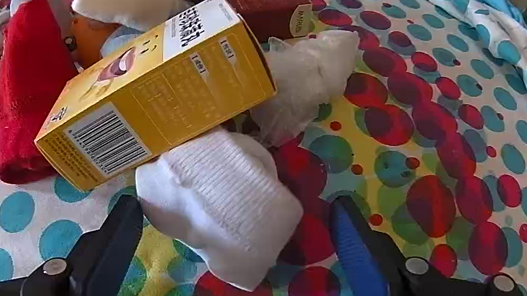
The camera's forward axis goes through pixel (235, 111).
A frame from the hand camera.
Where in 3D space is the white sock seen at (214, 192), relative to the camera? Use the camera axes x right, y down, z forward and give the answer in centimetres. (-0.7, 2.5, 10.4)
